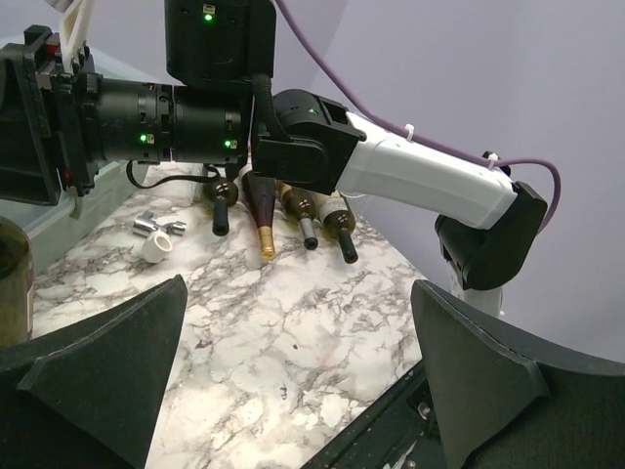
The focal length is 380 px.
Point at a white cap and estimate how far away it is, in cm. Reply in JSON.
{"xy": [157, 246], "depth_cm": 57.5}
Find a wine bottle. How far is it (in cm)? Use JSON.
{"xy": [16, 253], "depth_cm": 32.4}
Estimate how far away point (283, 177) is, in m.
0.30
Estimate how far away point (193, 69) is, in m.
0.25
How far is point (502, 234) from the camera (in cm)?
37.8
